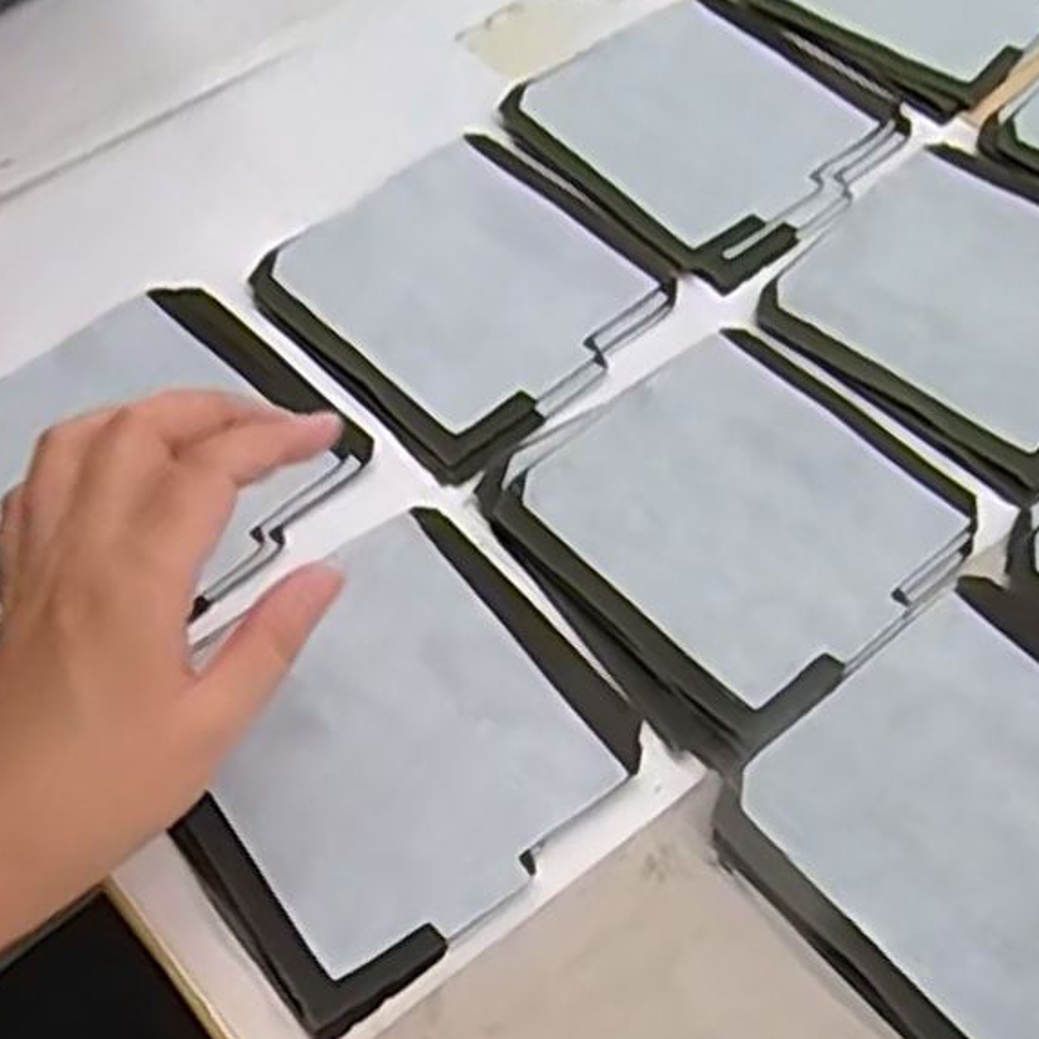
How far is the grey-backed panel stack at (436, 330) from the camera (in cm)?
48.5
